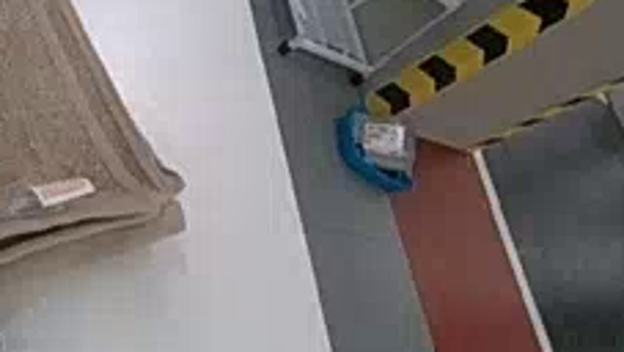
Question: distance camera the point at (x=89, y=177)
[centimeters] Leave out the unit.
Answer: 27.9

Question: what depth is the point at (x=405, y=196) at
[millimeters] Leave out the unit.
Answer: 2275

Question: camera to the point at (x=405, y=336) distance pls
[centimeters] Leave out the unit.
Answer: 189.9

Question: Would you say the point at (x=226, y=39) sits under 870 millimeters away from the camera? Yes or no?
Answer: Yes.

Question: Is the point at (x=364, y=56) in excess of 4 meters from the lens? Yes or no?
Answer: No.

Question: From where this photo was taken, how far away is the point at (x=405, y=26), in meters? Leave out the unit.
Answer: 2.200

